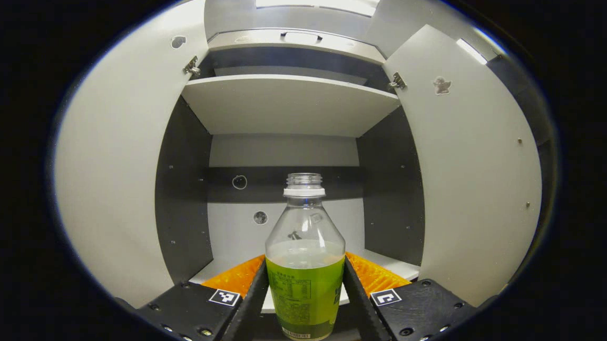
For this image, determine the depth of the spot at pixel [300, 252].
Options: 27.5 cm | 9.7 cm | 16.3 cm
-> 9.7 cm
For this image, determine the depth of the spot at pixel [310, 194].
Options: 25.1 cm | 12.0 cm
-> 12.0 cm
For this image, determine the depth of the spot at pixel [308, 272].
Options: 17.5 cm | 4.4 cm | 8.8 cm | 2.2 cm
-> 8.8 cm
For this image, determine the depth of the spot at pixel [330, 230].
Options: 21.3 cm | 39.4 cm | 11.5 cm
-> 11.5 cm
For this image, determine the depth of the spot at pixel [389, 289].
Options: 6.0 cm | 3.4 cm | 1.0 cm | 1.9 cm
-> 6.0 cm
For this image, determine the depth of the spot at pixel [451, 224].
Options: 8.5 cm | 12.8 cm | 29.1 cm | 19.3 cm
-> 19.3 cm
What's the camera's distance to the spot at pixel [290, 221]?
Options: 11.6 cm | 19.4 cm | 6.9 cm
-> 11.6 cm
